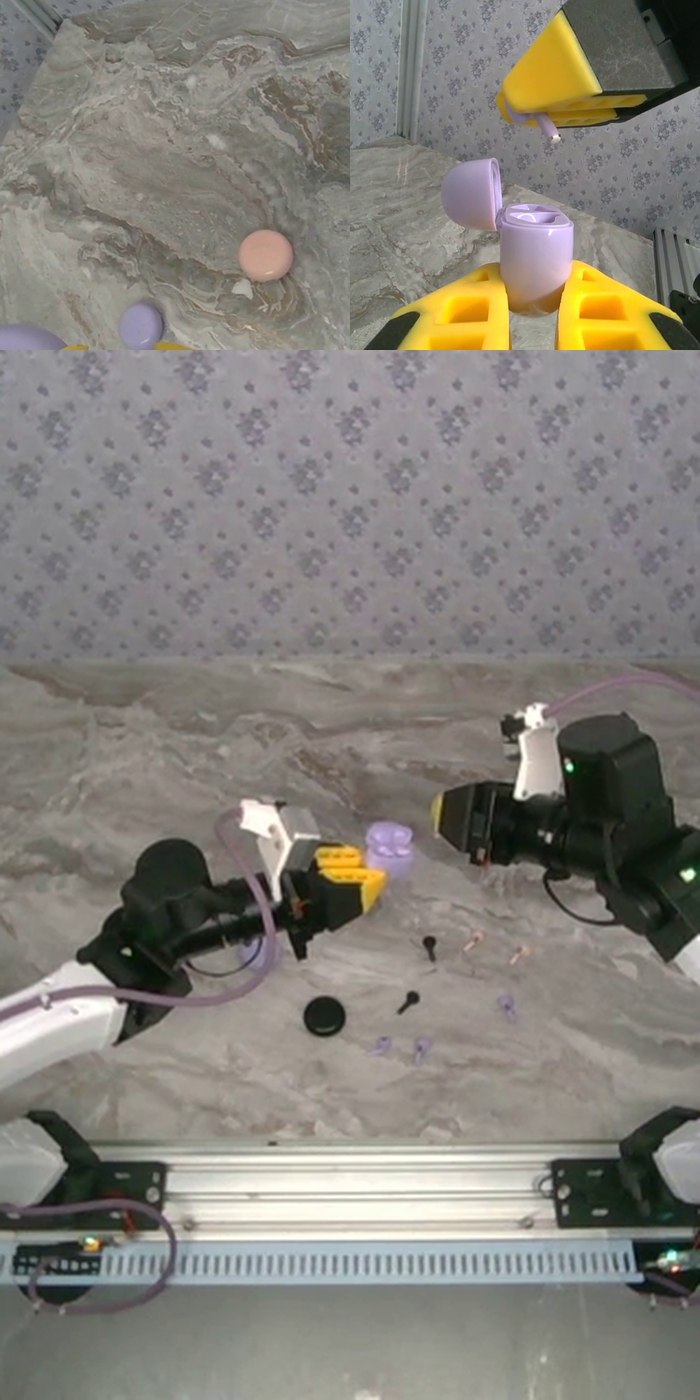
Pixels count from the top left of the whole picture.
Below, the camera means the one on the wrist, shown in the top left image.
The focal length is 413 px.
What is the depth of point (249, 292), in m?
0.392
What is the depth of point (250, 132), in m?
0.463
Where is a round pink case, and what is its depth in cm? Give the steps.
Location: (266, 255)
Endpoints: (238, 260), (292, 250)
Apparent span = √((292 − 238)² + (260 − 250)²) = 55 px
Physical span ≈ 4.9 cm
Depth = focal length × physical span ÷ apparent span = 413 × 4.9 ÷ 55 = 36.8 cm
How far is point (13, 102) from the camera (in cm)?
83.3
